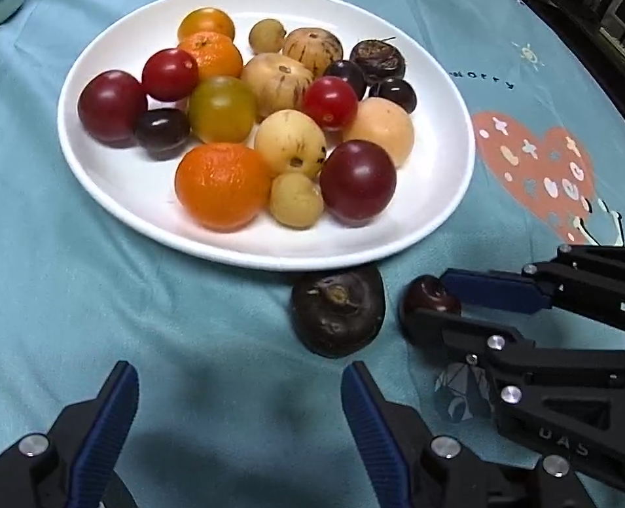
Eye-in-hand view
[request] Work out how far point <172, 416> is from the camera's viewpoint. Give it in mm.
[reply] 155 mm.
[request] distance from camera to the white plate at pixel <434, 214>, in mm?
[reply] 197 mm.
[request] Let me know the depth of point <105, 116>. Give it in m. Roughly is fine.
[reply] 0.18 m.
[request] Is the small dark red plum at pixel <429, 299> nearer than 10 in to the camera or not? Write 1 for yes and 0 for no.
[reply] 1
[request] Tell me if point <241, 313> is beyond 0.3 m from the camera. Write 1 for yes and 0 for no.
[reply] 0
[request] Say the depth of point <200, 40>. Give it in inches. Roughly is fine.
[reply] 8 in.
